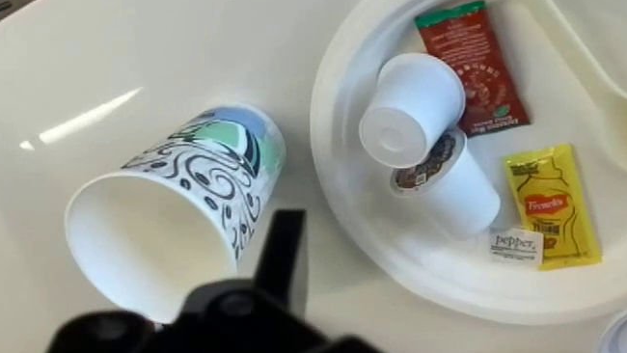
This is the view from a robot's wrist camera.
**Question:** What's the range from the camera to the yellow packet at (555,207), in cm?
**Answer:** Approximately 39cm.

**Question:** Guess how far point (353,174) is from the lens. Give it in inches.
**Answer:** Close to 16in.

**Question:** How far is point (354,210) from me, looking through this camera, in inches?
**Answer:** I'd say 17in.

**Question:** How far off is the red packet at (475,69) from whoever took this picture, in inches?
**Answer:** 14in.

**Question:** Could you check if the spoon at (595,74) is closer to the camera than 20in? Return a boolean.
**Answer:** true

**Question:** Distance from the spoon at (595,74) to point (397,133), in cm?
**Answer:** It's about 10cm.

